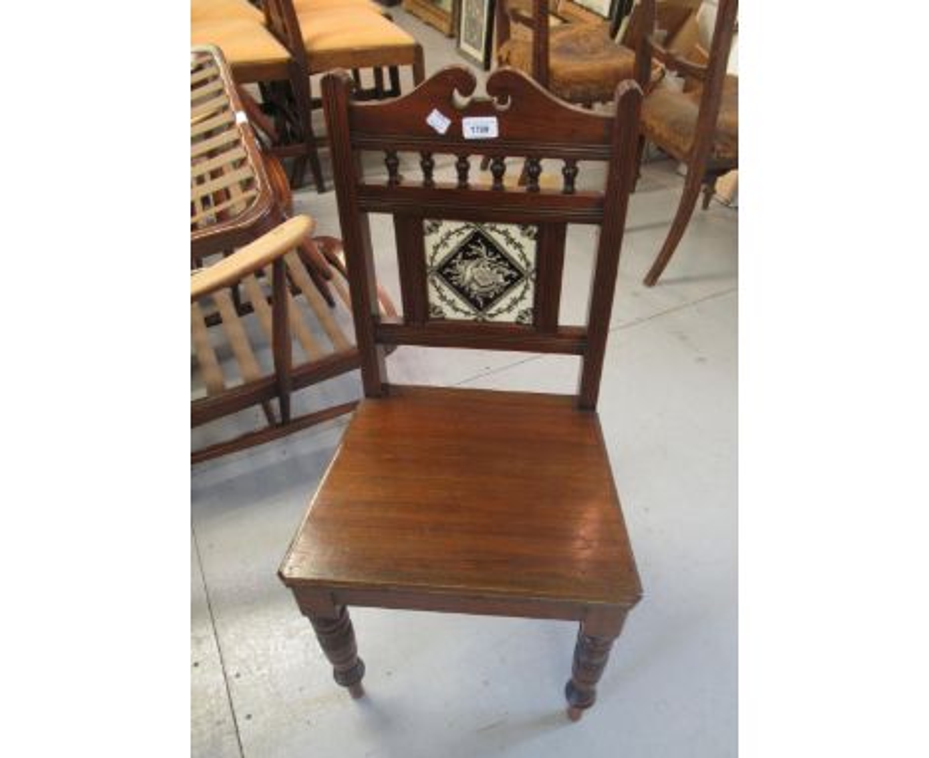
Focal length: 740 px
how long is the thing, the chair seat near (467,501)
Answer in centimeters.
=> My estimate is 38.2 centimeters.
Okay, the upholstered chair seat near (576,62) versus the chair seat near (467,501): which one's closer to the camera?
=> The chair seat is nearer.
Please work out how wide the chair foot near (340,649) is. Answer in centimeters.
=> About 4.3 centimeters across.
